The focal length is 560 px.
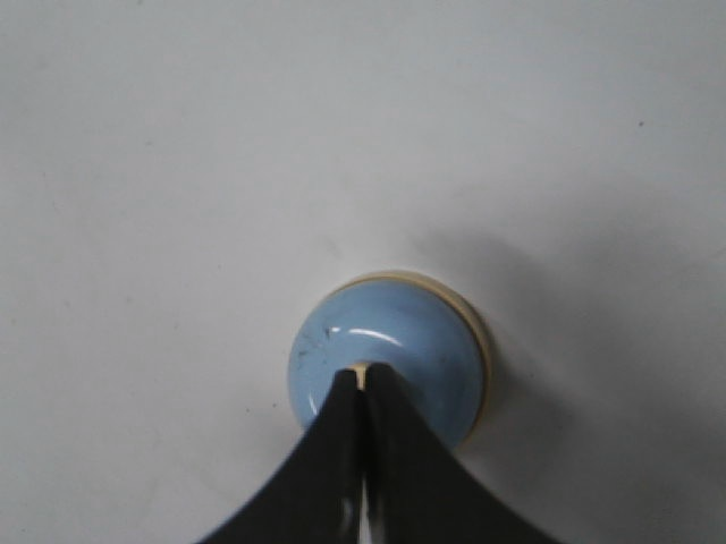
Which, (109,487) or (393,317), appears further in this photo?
(109,487)

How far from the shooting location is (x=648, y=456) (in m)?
0.171

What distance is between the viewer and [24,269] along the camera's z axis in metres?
0.219

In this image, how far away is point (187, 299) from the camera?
0.204 m

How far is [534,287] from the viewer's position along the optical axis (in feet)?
0.580

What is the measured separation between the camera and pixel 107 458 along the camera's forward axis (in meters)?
0.213

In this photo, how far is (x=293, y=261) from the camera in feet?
0.638

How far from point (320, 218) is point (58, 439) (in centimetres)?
13.5

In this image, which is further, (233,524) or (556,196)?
(556,196)

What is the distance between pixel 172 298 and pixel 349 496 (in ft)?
0.494

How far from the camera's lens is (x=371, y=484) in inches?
3.82

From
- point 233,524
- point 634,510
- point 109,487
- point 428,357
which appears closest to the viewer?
point 233,524

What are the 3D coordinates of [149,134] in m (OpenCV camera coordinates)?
(-0.077, -0.046, 0.206)

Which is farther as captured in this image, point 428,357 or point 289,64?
point 289,64

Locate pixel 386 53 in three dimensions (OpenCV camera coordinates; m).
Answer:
(0.009, -0.068, 0.186)

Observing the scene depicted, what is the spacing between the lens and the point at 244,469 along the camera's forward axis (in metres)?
0.201

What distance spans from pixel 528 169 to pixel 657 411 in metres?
0.083

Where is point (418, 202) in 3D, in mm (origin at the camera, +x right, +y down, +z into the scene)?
(19, -19, 184)

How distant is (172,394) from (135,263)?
0.166 feet

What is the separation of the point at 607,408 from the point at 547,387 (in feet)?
0.060

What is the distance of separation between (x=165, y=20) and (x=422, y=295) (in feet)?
0.451

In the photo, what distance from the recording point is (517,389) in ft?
0.586

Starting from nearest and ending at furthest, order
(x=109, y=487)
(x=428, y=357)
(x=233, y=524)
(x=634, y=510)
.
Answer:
(x=233, y=524), (x=428, y=357), (x=634, y=510), (x=109, y=487)
